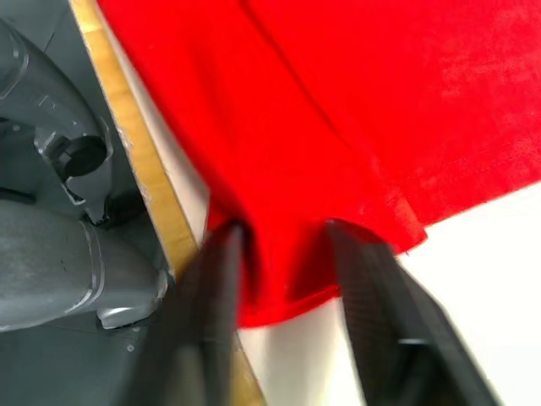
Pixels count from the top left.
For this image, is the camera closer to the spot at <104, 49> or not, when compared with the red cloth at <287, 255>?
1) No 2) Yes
1) No
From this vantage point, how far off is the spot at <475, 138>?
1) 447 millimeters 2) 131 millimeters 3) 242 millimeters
2) 131 millimeters
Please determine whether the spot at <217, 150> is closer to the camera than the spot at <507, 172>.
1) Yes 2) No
1) Yes
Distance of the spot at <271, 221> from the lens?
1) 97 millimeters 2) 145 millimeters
1) 97 millimeters
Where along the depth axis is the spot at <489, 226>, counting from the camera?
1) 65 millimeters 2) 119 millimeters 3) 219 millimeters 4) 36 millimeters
2) 119 millimeters
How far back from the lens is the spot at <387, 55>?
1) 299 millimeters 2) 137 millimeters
2) 137 millimeters
